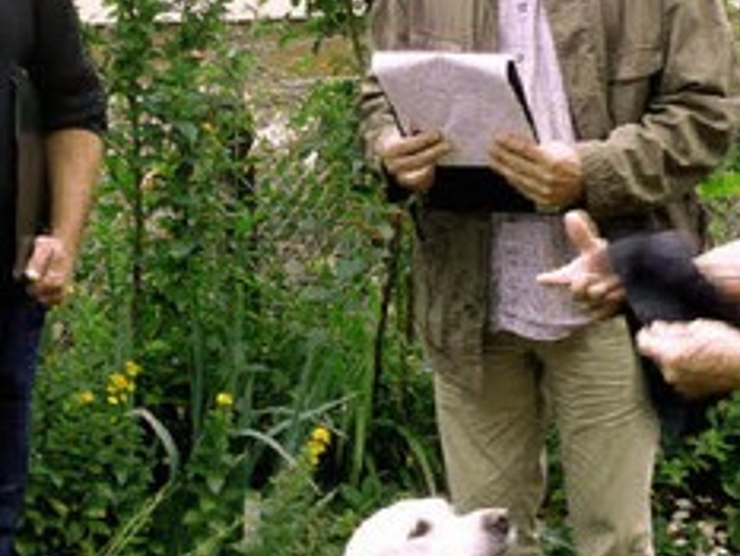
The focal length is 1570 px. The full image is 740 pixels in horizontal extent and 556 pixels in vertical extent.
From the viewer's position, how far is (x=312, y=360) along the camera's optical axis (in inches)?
195

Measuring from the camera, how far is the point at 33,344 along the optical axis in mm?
3310

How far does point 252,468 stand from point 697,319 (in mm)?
2497

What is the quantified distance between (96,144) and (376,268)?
5.58 feet

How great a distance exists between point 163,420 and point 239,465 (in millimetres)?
376

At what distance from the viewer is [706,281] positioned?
102 inches

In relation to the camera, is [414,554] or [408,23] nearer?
[414,554]

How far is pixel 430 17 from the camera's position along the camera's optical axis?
3681 millimetres

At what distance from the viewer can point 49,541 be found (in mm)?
4553

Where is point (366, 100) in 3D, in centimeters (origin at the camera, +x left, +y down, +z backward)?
(1, -45, -400)

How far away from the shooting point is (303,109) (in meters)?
5.09

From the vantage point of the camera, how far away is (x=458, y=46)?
362 centimetres

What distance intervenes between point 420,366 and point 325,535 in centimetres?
79

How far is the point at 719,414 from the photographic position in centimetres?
564

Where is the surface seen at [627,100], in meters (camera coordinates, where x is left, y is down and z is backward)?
(-0.57, -0.39, -3.52)

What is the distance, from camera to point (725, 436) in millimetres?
5608

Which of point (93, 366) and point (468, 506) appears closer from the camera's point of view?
point (468, 506)

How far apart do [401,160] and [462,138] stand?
146 mm

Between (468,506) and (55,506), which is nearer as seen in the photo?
(468,506)

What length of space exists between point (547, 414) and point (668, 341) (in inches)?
58.0

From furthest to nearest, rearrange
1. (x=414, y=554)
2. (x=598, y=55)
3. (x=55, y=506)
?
(x=55, y=506) → (x=598, y=55) → (x=414, y=554)

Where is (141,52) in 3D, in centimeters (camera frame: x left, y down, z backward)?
(68, -67, -467)

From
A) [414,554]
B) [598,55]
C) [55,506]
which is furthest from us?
[55,506]
